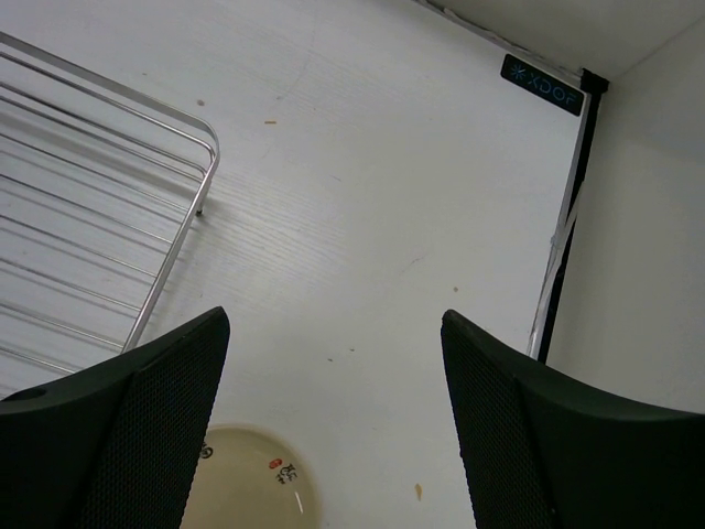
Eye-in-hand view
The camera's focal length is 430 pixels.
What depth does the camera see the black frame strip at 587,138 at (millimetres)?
516
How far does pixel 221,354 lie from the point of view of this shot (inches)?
5.6
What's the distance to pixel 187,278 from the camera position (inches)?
14.8
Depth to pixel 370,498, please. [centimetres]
38.3
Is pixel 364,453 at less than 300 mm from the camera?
no
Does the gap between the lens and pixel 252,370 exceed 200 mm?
yes
